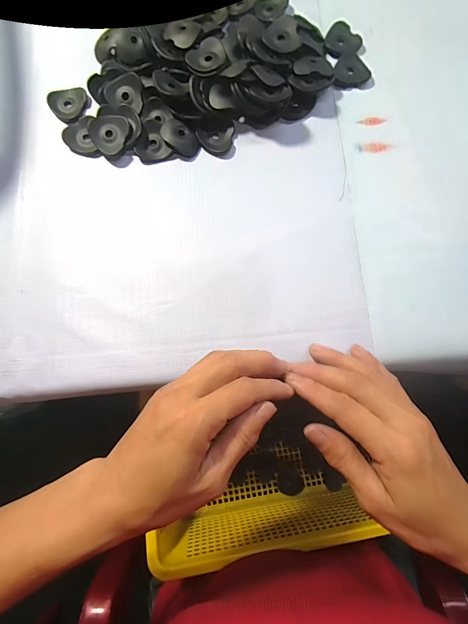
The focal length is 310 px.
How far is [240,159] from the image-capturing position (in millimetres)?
280

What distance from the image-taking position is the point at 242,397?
17.9 centimetres

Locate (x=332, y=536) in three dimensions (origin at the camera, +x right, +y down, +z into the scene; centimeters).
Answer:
(10.1, 23.0, 31.3)

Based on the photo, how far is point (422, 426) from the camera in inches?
7.39

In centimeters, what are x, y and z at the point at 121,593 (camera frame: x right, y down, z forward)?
(-14.8, 37.0, 40.2)

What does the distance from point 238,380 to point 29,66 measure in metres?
0.37

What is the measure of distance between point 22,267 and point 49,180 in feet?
0.28

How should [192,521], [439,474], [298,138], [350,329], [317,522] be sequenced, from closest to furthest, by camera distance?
[439,474] → [350,329] → [298,138] → [317,522] → [192,521]

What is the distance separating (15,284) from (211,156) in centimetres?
20.5

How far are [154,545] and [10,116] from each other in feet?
1.45

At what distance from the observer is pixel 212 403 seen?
0.17 m

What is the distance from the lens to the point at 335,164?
0.905ft

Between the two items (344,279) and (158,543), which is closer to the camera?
(344,279)

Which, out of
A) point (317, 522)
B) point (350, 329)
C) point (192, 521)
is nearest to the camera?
point (350, 329)

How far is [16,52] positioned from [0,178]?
5.58 inches

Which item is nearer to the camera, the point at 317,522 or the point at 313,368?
the point at 313,368

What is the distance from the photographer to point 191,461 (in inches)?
6.35

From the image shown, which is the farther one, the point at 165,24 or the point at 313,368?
the point at 165,24

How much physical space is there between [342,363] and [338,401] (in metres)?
0.04

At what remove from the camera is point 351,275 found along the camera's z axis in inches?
10.09

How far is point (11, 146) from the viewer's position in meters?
0.28

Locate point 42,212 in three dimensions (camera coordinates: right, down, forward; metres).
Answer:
(-0.169, -0.088, 0.271)

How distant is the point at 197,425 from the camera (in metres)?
0.16
